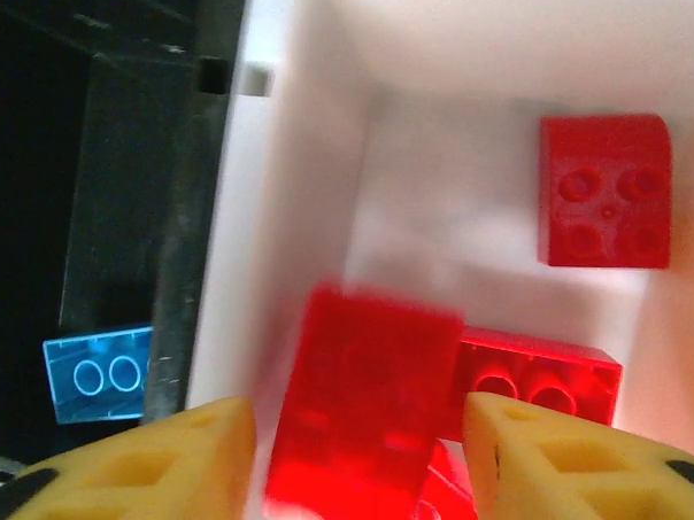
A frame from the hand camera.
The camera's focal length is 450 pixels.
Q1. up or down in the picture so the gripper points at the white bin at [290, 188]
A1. up

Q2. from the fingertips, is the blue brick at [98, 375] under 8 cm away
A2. no

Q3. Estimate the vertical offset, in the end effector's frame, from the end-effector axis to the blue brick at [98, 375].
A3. down by 4.2 cm

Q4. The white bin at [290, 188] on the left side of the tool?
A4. yes

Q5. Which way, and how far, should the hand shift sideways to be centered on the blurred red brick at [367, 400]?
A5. right by 0.2 cm

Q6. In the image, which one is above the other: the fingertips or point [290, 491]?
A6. the fingertips

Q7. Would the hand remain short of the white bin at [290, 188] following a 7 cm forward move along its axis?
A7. no

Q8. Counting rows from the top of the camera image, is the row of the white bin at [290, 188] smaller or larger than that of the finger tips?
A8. smaller

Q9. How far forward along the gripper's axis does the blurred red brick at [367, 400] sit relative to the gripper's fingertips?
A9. ~0.6 cm

